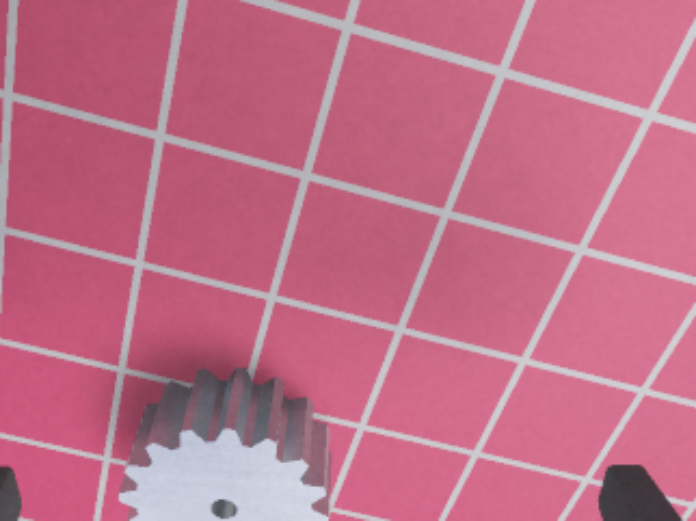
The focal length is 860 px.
Measured at the fingertips, my distance to the gear is 3 cm.
Straight-line range from the fingertips to point (333, 429): 5 cm.
